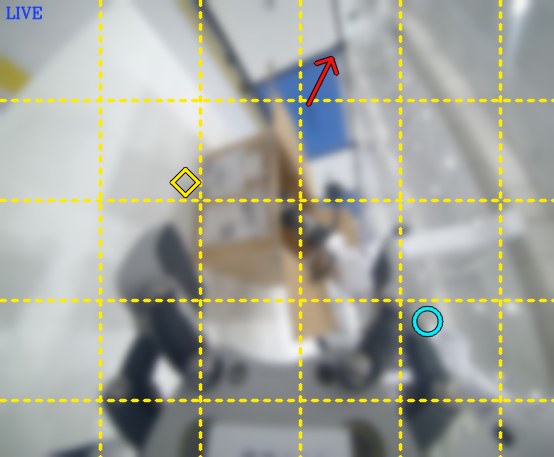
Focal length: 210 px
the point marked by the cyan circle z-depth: 7.9 cm
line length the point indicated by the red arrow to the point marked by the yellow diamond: 246.6 cm
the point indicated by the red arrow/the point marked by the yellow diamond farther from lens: the point indicated by the red arrow
